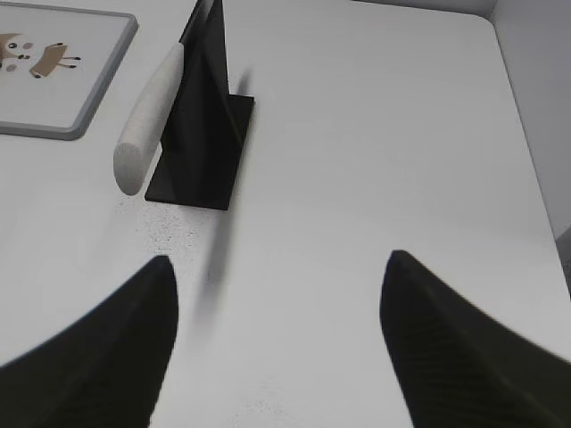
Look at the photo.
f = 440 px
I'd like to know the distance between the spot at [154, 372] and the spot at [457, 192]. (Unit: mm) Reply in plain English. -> Going straight from the spot at [154, 372] to the spot at [457, 192] covers 395 mm.
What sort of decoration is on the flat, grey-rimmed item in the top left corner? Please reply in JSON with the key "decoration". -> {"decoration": "cartoon-style picture in brown and black"}
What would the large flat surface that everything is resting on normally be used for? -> Putting things on
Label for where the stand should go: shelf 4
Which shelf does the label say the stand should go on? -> The label says it should go on shelf 4.
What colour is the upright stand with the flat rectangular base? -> The stand is black.
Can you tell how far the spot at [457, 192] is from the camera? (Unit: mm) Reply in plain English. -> In this image, the depth of the spot at [457, 192] is roughly 436 mm.
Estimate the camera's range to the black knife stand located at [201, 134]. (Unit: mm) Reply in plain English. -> The camera sees the black knife stand located at [201, 134] at a depth of 392 mm.
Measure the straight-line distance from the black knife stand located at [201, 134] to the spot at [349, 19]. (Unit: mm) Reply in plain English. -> The distance from the black knife stand located at [201, 134] to the spot at [349, 19] is 323 mm.
